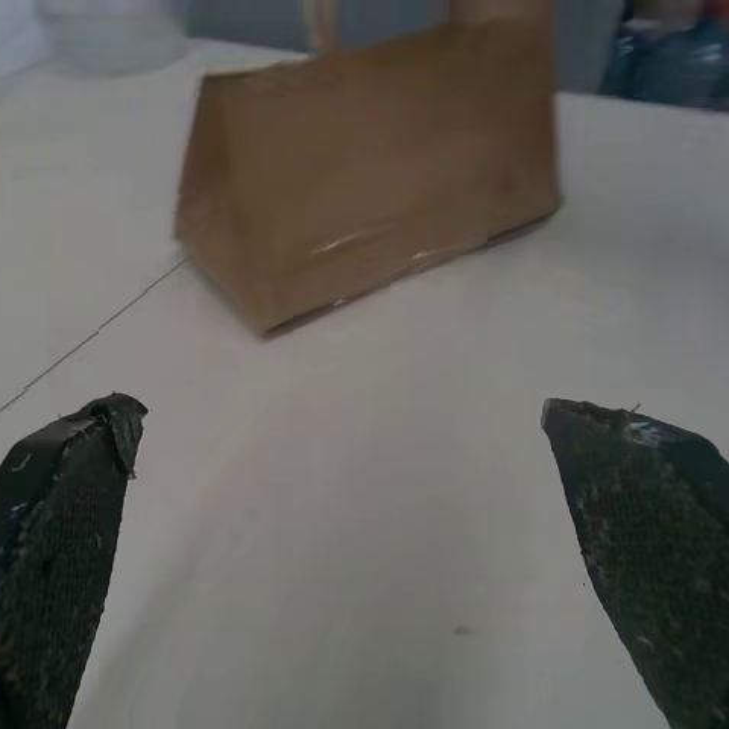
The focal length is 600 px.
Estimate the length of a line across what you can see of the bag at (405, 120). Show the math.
True size ≈ 21.1 cm
Endpoints: (178, 211), (552, 62)
Size in pixels = √((552 - 178)² + (211 - 62)²) = 403 px
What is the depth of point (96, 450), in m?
0.085
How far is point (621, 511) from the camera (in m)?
0.080
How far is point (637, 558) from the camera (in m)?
0.077
